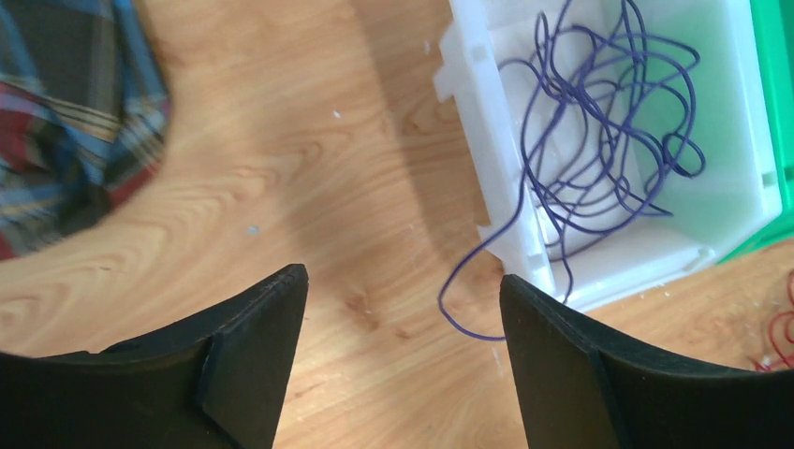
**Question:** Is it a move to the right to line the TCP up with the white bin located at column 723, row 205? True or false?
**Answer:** true

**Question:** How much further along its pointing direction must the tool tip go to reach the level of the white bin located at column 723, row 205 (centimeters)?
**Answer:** Approximately 5.7 centimeters.

